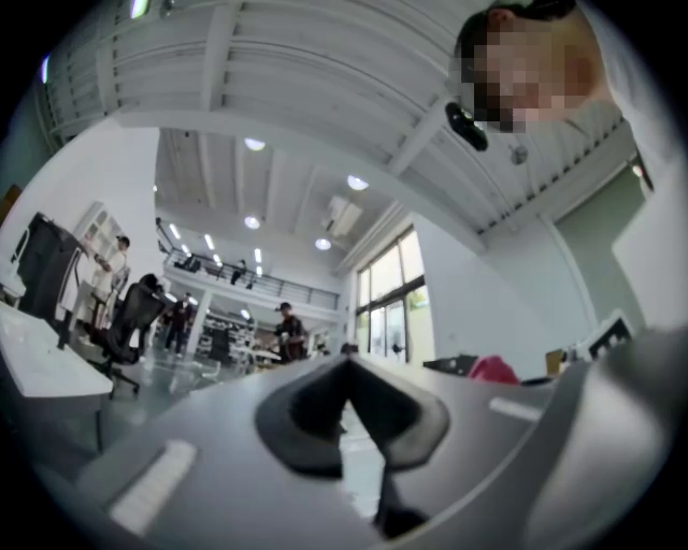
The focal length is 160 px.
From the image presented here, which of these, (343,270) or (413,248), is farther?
(343,270)

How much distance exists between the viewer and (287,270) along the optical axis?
6386mm

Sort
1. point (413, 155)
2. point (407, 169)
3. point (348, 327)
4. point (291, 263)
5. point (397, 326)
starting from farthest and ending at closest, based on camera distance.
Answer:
1. point (291, 263)
2. point (348, 327)
3. point (397, 326)
4. point (407, 169)
5. point (413, 155)

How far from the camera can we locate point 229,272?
5.533 metres

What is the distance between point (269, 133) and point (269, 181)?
483.6 cm

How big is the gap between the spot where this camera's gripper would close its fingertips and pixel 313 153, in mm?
1590

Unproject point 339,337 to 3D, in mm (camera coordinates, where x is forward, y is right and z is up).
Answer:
(5946, -198, -2384)

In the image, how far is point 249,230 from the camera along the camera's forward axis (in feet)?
20.250

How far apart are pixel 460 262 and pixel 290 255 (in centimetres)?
601.2

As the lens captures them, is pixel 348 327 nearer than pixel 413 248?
No

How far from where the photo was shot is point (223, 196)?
5394 millimetres

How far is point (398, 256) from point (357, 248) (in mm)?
1648

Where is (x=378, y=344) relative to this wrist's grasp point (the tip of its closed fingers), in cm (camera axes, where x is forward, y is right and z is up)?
(425.5, 98.3, -191.5)

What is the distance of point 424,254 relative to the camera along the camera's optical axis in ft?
10.801

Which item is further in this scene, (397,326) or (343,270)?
(343,270)

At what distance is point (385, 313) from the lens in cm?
452.7

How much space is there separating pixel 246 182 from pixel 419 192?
620.4 cm

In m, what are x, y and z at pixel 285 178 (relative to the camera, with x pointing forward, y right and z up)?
(4.767, -1.976, 3.266)

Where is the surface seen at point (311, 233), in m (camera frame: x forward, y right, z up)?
(6.769, -1.431, 1.830)

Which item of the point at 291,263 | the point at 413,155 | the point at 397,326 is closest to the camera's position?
the point at 413,155

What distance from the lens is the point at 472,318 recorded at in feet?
6.636

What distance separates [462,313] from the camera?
2194mm

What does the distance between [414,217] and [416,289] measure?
6.140 feet

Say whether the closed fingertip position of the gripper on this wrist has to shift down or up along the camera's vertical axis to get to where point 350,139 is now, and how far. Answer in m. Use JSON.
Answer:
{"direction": "up", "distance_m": 1.354}

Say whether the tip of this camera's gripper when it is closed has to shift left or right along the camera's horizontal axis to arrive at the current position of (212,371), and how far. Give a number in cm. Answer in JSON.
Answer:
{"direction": "left", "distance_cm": 295.7}

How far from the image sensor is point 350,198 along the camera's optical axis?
198.94 inches

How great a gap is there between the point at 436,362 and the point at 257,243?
696.1cm
